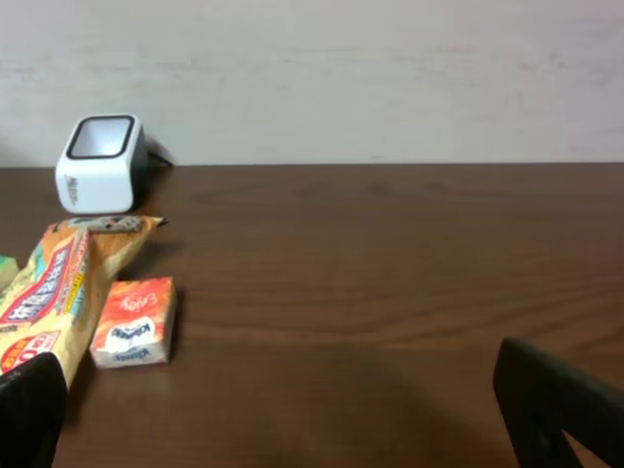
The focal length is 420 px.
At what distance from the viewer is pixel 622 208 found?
1.654 ft

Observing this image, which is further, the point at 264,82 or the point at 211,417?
the point at 264,82

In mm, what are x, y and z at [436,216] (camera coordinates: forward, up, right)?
(486, 20, 137)

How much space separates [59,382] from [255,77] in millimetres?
521

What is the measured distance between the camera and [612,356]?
1.041ft

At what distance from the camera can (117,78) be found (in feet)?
1.779

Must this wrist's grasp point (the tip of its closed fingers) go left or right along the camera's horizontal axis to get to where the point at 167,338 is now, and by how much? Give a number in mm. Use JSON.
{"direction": "left", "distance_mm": 95}

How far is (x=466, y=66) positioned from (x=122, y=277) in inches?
18.92

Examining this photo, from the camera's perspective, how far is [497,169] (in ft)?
1.956

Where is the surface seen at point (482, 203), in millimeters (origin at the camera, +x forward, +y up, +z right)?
(514, 36, 198)

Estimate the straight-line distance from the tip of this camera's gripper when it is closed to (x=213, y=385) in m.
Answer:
0.210

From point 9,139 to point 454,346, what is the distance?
2.136ft

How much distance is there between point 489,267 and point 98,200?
425mm

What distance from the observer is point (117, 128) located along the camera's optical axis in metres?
0.505

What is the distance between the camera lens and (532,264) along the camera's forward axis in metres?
0.411

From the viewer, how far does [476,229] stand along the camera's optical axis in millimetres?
462

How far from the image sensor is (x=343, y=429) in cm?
26.1

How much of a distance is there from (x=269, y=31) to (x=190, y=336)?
389mm

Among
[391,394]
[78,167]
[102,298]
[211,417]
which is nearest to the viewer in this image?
[211,417]

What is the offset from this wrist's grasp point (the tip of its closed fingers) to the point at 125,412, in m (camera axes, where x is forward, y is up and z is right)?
(0.168, -0.082, -0.111)

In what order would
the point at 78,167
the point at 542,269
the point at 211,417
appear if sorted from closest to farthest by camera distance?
1. the point at 211,417
2. the point at 542,269
3. the point at 78,167

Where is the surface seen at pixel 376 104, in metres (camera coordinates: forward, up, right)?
(0.573, 0.173, 0.084)

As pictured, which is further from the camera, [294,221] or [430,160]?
[430,160]

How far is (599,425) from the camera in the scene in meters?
0.069

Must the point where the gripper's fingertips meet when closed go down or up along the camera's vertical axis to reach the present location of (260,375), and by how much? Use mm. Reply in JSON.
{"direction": "down", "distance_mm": 64}

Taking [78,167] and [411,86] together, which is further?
[411,86]

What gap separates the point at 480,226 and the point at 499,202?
0.225 ft
